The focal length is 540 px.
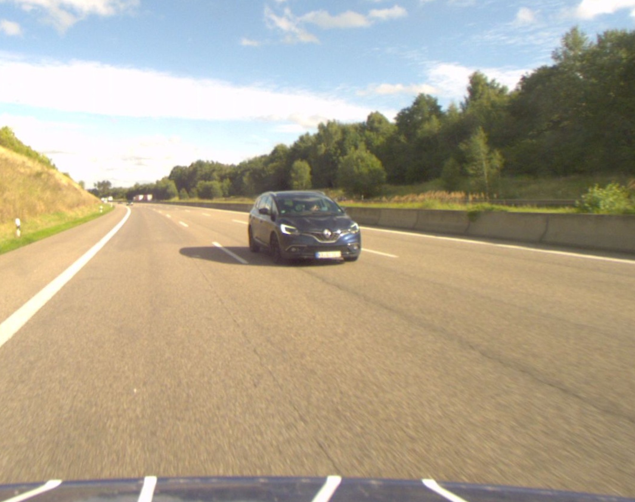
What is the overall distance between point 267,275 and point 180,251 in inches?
233

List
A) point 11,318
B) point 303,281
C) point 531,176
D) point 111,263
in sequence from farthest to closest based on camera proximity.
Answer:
point 531,176 → point 111,263 → point 303,281 → point 11,318

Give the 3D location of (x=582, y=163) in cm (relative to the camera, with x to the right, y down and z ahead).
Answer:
(2539, -951, 6679)

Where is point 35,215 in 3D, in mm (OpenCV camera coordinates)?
(-20604, -2408, 35787)

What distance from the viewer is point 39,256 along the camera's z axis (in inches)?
589

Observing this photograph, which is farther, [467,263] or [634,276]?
[467,263]

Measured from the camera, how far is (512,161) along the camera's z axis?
239ft

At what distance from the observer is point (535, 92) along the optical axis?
77.0m

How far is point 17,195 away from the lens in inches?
1464

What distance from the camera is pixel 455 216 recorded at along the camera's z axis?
2127 cm

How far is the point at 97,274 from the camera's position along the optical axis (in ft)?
37.3

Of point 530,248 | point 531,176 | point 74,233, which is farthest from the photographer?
point 531,176

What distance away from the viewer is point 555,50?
248ft

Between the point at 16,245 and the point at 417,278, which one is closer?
the point at 417,278

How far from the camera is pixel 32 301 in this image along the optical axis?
324 inches

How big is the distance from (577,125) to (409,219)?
52.2 meters

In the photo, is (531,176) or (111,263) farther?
(531,176)

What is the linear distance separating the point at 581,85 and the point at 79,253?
6723cm

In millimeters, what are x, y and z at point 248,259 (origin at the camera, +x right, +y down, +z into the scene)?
(-1979, 233, 14580)

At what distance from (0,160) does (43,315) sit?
53782 mm

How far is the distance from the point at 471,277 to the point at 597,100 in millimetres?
65793

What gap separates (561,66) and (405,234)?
63.2 meters

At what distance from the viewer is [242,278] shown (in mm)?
11231
